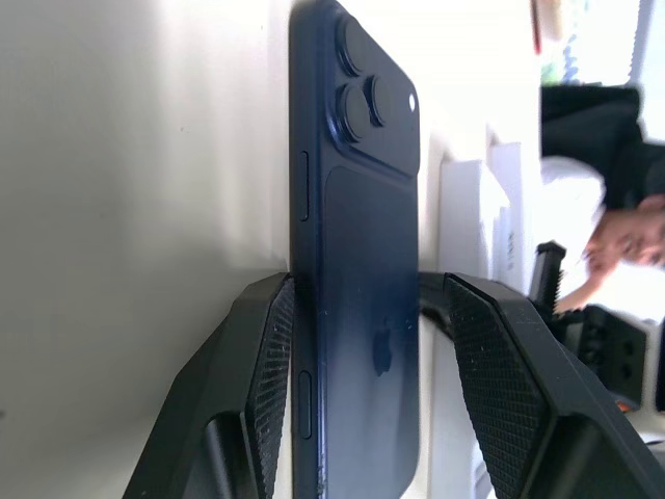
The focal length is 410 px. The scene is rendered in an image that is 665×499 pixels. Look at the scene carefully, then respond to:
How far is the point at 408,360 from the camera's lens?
15.3 cm

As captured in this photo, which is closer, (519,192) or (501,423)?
(501,423)

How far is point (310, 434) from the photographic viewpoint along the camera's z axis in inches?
3.96

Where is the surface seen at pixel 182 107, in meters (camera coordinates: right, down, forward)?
(-0.030, -0.029, 0.081)

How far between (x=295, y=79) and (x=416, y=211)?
0.075 metres

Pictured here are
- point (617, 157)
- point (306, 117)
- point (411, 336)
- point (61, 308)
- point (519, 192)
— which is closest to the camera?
point (61, 308)

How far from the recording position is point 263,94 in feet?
0.321

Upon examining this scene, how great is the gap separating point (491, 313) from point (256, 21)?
0.084 meters

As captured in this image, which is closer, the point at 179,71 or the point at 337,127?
the point at 179,71

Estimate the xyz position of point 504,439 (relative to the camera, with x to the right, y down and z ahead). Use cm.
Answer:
(2.9, 3.2, 6.9)

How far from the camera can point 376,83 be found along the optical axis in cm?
12.0

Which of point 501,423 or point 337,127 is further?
point 337,127

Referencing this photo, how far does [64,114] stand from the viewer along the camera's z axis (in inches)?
2.50

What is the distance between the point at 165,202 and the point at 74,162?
0.67 inches

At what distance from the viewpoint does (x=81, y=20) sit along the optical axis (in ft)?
0.213

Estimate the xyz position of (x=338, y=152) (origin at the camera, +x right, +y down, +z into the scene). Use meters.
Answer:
(0.001, -0.027, 0.108)

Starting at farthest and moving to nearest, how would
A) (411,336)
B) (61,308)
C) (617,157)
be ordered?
(617,157) → (411,336) → (61,308)

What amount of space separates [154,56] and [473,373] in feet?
0.289

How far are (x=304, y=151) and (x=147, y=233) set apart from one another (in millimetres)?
46

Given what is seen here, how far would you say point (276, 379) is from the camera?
0.262 ft

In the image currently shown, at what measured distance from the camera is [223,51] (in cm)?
8.9

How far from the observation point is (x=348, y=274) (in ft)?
0.366

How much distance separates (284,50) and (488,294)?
3.06 inches
